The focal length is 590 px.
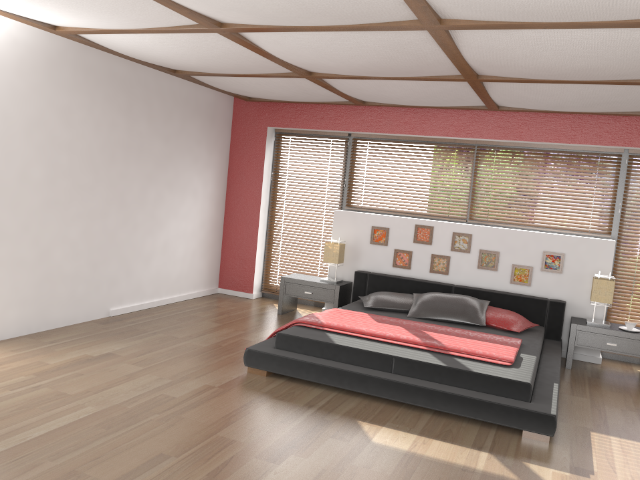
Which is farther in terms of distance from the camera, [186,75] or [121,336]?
[186,75]

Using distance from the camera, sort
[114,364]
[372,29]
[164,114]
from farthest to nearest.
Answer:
[164,114] > [114,364] > [372,29]

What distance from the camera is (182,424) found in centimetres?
340

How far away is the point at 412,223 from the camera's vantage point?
6.38 m

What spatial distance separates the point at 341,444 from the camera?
10.9ft

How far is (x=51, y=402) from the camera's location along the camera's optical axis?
3547 millimetres

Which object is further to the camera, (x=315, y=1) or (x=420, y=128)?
(x=420, y=128)

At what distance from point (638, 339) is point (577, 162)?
6.09 ft

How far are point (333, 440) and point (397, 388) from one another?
75 cm

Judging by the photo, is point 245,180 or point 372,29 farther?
point 245,180

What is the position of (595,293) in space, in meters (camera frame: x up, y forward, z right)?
(-0.49, 5.43, 2.54)

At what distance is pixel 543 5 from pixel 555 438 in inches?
102

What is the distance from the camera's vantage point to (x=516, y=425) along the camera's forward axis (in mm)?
3676

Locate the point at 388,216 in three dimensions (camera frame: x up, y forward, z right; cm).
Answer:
(26, 648, 75)

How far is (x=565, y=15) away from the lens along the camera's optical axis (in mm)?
2809

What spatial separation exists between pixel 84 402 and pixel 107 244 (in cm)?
229

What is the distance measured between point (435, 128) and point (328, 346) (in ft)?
10.0

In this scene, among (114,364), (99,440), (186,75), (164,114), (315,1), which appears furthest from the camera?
(164,114)

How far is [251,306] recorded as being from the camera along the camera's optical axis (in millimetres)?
6846

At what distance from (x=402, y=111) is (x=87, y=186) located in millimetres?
3326

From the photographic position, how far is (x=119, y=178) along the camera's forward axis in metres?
5.64

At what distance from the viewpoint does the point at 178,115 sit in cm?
635

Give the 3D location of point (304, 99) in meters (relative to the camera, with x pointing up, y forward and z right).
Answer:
(1.47, 6.22, -0.16)
